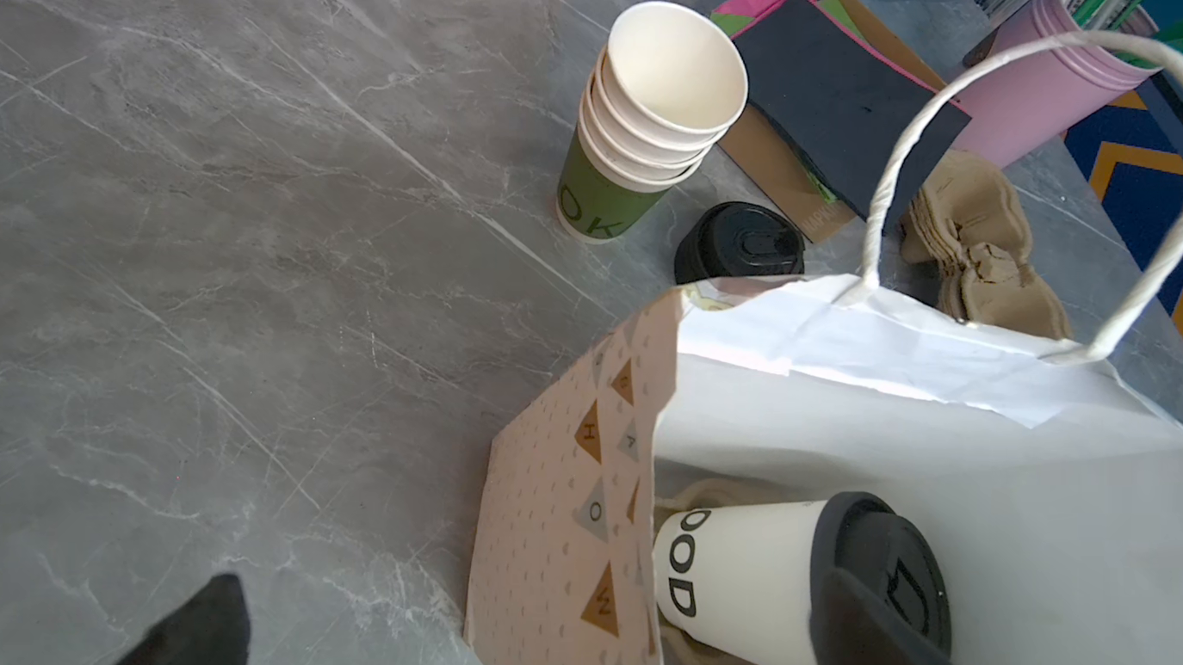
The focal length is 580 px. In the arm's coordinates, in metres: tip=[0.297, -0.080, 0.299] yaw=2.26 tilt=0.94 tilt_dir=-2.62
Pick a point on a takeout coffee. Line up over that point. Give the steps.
Takeout coffee: pixel (737, 592)
Going straight down, the gripper lands at: (418, 588)
Gap right in the picture ≈ 0.148 m
Gap up in the picture ≈ -0.003 m
Picture right, in the arm's axes = (cos(yaw), sin(yaw)) = (cos(2.26), sin(2.26)) = (-0.636, 0.772)
Picture up, in the arm's axes = (-sin(yaw), cos(yaw)) = (-0.772, -0.636)
Move = gap right × picture right + gap up × picture up = 0.148 × (-0.636, 0.772) + (-0.003) × (-0.772, -0.636) = (-0.092, 0.116) m
Goal = tip + move = (0.297, -0.080) + (-0.092, 0.116) = (0.205, 0.036) m
Distance to move = √((-0.092)² + 0.116²) = 0.148 m
Lined up before the move (within 0.02 m)? 0.148 ≥ 0.02, so no
